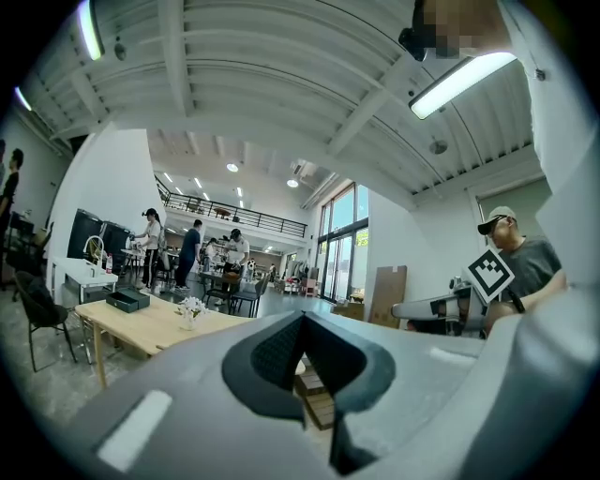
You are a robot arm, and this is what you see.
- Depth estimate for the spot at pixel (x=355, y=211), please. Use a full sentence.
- The spot at pixel (x=355, y=211) is at a depth of 442.6 cm.
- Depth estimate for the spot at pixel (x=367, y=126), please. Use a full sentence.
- The spot at pixel (x=367, y=126) is at a depth of 123.8 cm.
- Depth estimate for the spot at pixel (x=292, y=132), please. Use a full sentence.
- The spot at pixel (x=292, y=132) is at a depth of 146.9 cm.
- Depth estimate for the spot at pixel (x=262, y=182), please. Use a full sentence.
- The spot at pixel (x=262, y=182) is at a depth of 701.6 cm.
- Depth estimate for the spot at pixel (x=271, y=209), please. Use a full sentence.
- The spot at pixel (x=271, y=209) is at a depth of 708.2 cm.
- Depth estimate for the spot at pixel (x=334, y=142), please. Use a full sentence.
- The spot at pixel (x=334, y=142) is at a depth of 146.3 cm.
